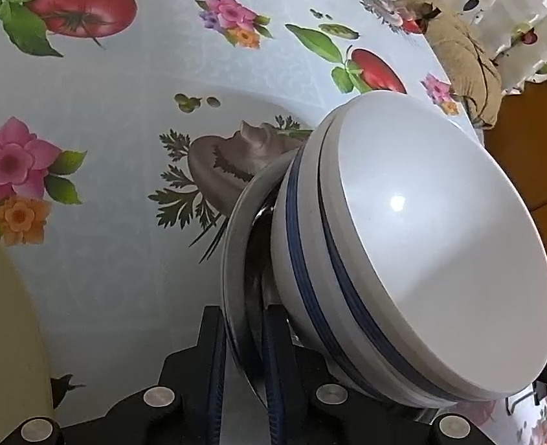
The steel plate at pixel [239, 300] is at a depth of 0.12 meters.
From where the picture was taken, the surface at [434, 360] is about 0.09 meters away.
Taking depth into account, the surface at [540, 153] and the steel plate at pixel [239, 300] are 1.03 meters apart.
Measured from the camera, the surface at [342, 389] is 0.08 meters away.
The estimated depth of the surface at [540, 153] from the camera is 0.85 meters.
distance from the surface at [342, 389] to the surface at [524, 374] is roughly 0.07 meters
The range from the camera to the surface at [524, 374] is 0.10 meters.
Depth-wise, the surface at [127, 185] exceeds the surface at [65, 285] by 0.03 meters.
